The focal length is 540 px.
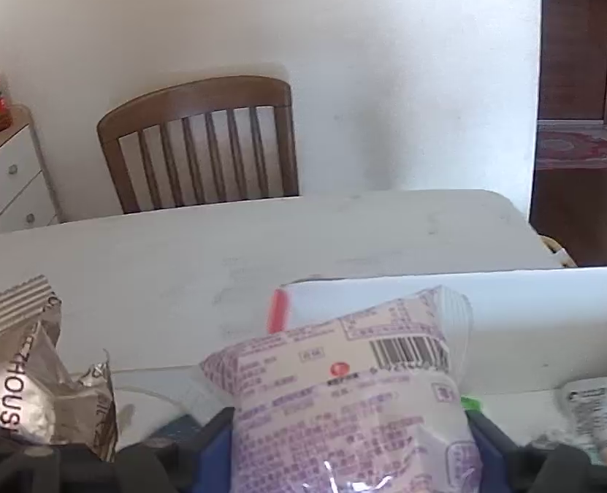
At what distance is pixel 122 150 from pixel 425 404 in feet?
4.006

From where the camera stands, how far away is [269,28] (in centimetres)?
117.8

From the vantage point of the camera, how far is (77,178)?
1375 millimetres

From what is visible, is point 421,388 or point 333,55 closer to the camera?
point 421,388

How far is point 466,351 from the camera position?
1.166ft

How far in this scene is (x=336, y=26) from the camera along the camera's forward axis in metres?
1.175

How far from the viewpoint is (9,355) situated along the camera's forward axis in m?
0.150

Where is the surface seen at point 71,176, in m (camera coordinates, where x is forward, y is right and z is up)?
(1.373, -0.627, 0.196)

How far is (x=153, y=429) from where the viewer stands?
0.395 metres

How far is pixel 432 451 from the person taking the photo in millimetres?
112

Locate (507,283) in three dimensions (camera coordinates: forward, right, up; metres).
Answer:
(0.326, 0.128, -0.022)

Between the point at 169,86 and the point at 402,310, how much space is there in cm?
123.1

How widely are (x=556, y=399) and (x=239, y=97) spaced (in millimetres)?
1009

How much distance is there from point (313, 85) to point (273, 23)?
17.7cm

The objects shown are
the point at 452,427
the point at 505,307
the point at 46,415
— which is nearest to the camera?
the point at 452,427

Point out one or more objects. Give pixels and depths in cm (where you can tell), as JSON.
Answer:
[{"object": "purple-printed clear packet", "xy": [353, 415]}, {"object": "table", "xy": [197, 262], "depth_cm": 58.7}]

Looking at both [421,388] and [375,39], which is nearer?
[421,388]

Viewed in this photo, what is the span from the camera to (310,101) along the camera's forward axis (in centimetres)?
127.3
